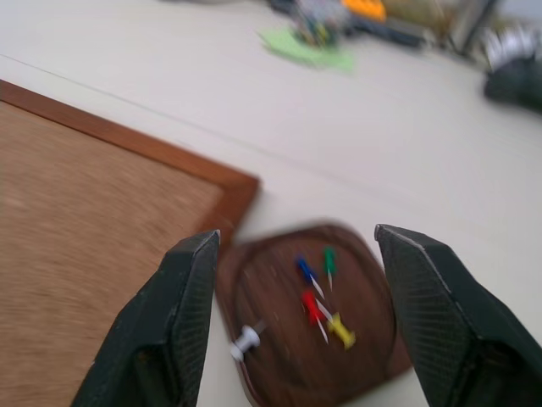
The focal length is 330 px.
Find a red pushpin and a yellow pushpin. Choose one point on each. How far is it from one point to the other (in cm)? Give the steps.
Red pushpin: at (312, 307), depth ~ 16.6 cm
Yellow pushpin: at (340, 330), depth ~ 16.0 cm
Gap in the image plane ~ 1.6 cm
Depth gap = 16.6 - 16.0 = 0.6 cm
Total distance = sqrt(gap in the image plane**2 + depth gap**2) = sqrt(1.6**2 + 0.6**2) = 1.7 cm
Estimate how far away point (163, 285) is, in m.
0.068
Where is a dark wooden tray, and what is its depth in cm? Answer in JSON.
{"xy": [271, 355], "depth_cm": 15.0}
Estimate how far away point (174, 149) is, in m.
0.222
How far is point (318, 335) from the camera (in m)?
0.159
